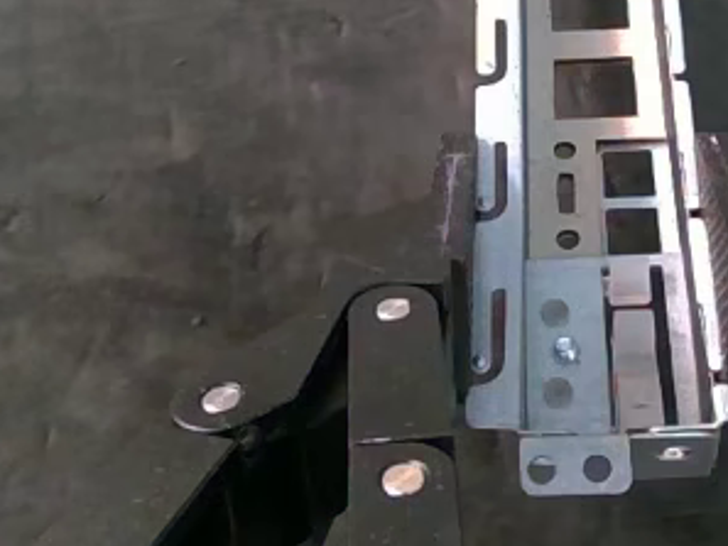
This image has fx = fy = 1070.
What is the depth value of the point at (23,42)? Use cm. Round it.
That's 18cm.
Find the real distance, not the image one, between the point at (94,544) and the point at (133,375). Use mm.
The distance is about 73mm.
